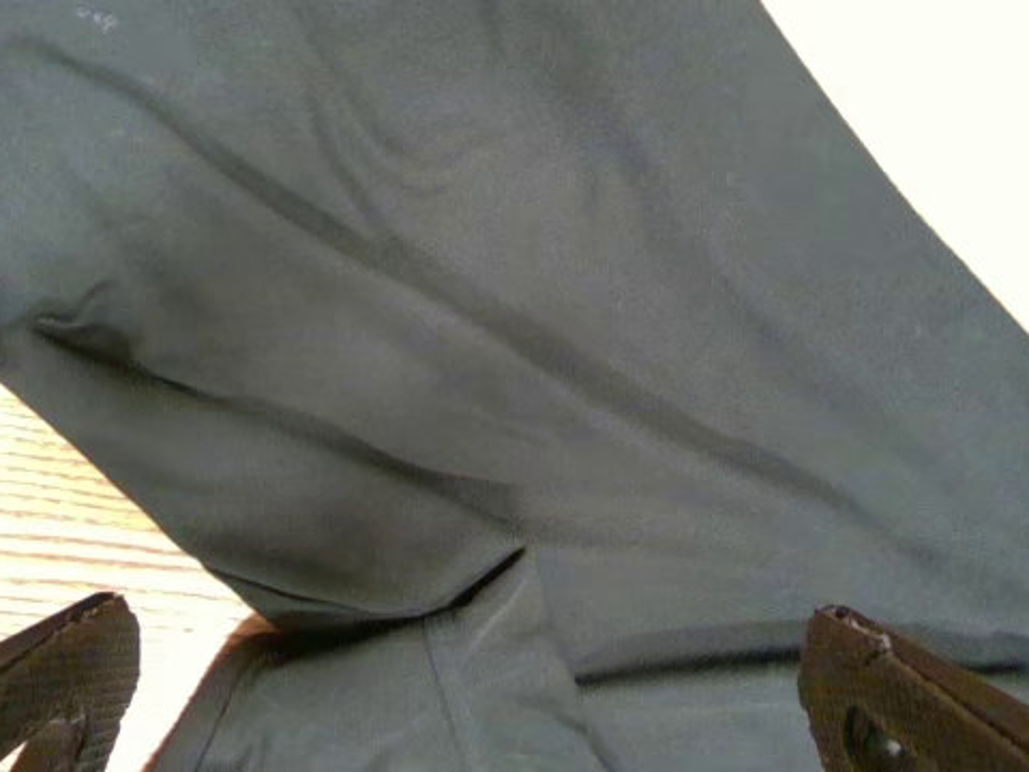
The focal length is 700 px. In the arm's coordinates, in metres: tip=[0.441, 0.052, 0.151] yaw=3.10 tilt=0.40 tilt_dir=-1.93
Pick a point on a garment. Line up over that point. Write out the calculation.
Garment: at (464, 286)
Where the gripper would land: (411, 449)
Gap right in the image: about 0.018 m
Gap up in the image: about 0.059 m
Image right, in the arm's axes = (cos(yaw), sin(yaw)) = (cos(3.10), sin(3.10)) = (-0.999, 0.042)
Image up, in the arm's axes = (-sin(yaw), cos(yaw)) = (-0.042, -0.999)
Move = gap right * image right + gap up * image up = 0.018 * (-0.999, 0.042) + 0.059 * (-0.042, -0.999) = (-0.020, -0.058) m
Goal = tip + move = (0.441, 0.052) + (-0.020, -0.058) = (0.421, -0.006) m
Length of the move = sqrt((-0.020)^2 + (-0.058)^2) = 0.061 m
Lined up before moving (within 0.02 m)? 0.061 >= 0.02, so no
